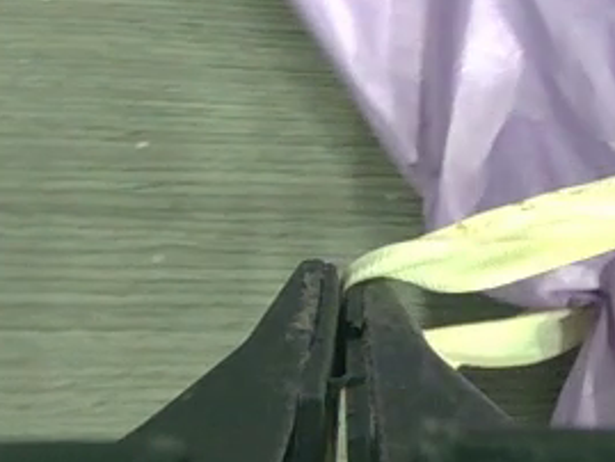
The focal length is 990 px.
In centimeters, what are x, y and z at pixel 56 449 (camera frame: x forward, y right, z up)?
(3.5, -0.9, -0.7)

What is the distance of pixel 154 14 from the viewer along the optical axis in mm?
259

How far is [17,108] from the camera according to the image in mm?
256

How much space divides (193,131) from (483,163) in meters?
0.080

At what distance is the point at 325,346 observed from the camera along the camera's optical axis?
11.0 cm

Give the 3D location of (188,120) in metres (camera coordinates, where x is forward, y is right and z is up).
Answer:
(0.261, -0.031, 0.029)

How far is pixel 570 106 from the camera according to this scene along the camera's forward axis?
0.225 meters

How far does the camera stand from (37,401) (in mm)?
259

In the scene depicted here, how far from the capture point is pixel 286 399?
9.3 cm

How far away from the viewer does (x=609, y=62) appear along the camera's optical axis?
0.721 feet

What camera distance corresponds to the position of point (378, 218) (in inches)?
10.57

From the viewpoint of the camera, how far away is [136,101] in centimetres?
25.9

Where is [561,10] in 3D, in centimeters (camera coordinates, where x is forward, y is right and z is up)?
(21.9, 5.8, 5.0)
